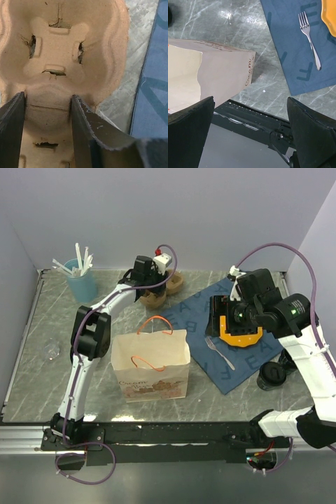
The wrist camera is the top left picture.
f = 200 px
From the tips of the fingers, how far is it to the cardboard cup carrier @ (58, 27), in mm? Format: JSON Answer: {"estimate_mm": 81}
